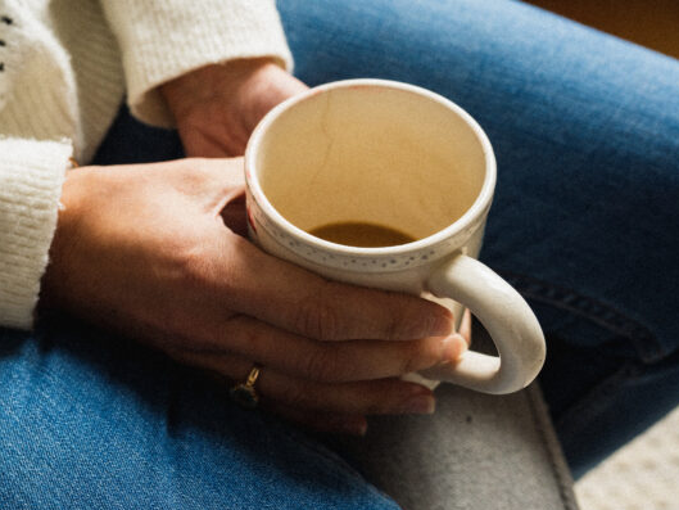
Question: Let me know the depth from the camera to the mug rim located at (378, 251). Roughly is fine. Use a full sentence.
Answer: Seen from the camera, the mug rim located at (378, 251) lies at a depth of 12 inches.

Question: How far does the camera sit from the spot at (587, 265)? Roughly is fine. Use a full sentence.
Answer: The distance between the lens and the spot at (587, 265) is 17 inches.

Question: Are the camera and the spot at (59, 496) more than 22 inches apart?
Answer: No.

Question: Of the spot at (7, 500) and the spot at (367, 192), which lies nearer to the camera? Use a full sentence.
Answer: Between the spot at (7, 500) and the spot at (367, 192), the one closer to the camera is the spot at (7, 500).

